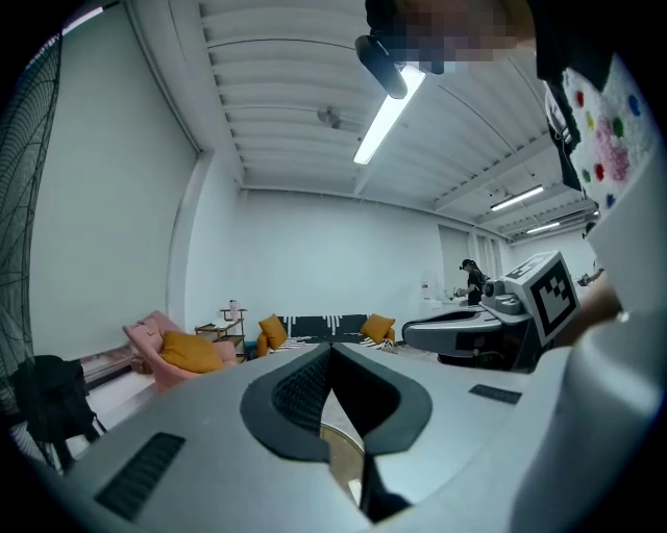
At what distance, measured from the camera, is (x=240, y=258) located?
7.256 feet

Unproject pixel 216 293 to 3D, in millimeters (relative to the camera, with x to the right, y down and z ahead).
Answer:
(-1416, 326, 1685)

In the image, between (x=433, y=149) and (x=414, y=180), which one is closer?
(x=433, y=149)

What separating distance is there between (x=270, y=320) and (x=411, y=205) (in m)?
3.26

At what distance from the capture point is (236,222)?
227.3 cm

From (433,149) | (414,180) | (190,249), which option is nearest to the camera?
(190,249)

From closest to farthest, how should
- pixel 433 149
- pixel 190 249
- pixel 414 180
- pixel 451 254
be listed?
pixel 190 249
pixel 433 149
pixel 414 180
pixel 451 254

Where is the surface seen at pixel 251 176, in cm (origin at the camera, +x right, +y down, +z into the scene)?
(-134.3, -154.0, 229.5)

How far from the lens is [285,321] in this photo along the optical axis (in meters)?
2.20

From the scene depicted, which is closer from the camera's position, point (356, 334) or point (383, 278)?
point (356, 334)

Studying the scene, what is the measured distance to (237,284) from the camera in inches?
84.28

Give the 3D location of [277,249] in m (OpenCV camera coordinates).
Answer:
(-0.827, -0.273, 2.372)

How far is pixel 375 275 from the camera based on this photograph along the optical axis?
8.709 ft

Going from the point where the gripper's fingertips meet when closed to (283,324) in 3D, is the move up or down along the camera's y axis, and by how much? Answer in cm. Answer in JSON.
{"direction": "down", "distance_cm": 79.1}

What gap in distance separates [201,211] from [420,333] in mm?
1949

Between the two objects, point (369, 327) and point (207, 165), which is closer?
point (207, 165)

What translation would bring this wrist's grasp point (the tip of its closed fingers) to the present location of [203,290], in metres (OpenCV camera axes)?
(-1.365, 0.206, 1.296)

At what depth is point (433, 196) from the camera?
278.9 cm

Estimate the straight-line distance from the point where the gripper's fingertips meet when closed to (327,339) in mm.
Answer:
2150

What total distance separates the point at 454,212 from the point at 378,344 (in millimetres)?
3626

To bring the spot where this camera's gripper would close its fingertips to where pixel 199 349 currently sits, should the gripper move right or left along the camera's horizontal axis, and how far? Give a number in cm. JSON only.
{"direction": "left", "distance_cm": 84.7}

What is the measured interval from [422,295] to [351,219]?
71.77 inches

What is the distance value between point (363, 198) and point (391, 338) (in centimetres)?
236.2

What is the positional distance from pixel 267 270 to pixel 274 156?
1.70m

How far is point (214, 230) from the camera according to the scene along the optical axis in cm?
162.0

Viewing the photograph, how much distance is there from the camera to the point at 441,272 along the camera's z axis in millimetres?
3001

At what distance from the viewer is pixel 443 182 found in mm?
2307
